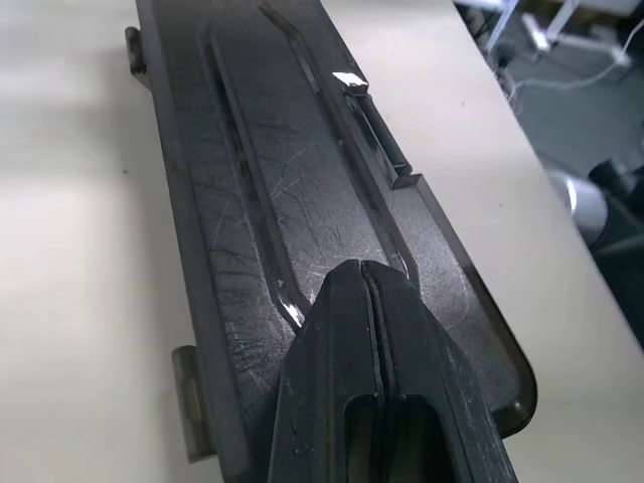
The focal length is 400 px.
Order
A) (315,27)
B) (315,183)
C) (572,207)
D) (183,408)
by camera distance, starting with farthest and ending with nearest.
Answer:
(572,207), (315,27), (315,183), (183,408)

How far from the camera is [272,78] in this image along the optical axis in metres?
0.147

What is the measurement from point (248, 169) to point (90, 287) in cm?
5.7

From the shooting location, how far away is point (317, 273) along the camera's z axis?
106 millimetres

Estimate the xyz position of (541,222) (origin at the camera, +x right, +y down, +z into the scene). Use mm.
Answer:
(94, -9, 170)

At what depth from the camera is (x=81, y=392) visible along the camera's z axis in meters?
0.101

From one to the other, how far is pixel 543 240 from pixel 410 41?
135mm

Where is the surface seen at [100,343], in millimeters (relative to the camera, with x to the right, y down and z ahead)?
(-60, 27, 108)

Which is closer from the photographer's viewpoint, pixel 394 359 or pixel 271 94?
pixel 394 359

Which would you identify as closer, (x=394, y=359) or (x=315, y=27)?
(x=394, y=359)

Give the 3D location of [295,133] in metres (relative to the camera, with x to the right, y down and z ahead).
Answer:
(-0.009, -0.037, 0.134)

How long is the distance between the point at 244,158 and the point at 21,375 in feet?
0.271

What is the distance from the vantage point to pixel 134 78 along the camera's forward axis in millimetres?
163

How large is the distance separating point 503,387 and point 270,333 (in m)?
0.060

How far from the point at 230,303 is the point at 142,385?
35 mm

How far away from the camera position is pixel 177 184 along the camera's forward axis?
0.116 metres

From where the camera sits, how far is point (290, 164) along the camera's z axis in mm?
126

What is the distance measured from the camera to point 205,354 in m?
0.091

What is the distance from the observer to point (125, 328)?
111mm

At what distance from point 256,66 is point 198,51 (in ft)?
0.072

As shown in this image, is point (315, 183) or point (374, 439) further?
point (315, 183)

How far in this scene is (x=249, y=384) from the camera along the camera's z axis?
8.5 centimetres

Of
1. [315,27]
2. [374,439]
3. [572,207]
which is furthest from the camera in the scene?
[572,207]
